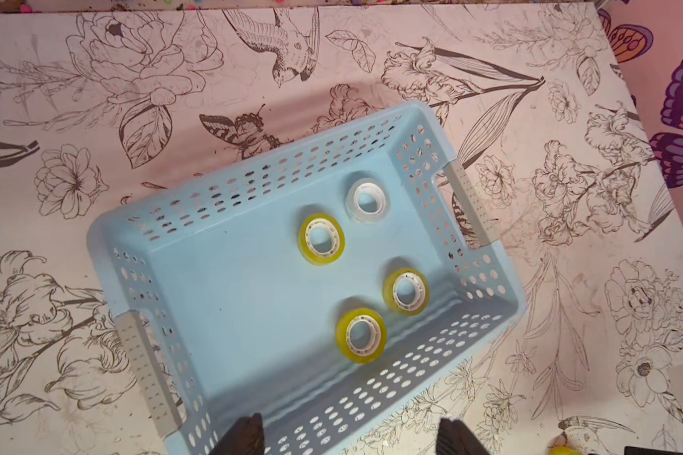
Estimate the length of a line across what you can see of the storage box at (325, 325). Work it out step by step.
True span ~ 20.9 cm
Edge pixels: (258, 156), (366, 426)
Apparent span = sqrt((366 - 258)**2 + (426 - 156)**2) = 291 px
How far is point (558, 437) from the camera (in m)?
0.37
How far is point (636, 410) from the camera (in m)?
0.40
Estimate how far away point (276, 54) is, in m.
0.37
